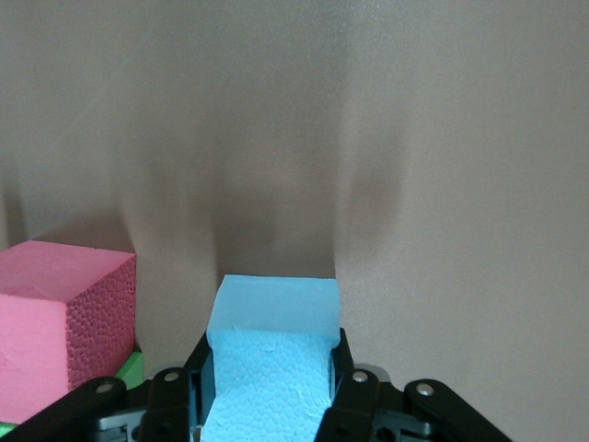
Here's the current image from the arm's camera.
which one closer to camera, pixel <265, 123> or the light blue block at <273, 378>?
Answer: light blue block at <273, 378>
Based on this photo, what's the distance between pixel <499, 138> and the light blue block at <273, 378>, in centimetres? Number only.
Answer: 15.0
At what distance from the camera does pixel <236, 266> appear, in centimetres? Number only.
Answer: 19.1
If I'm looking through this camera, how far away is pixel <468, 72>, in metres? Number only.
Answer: 0.164
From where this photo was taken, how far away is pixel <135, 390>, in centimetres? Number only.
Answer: 11.6
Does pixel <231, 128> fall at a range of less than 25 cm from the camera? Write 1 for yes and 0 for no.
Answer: 1
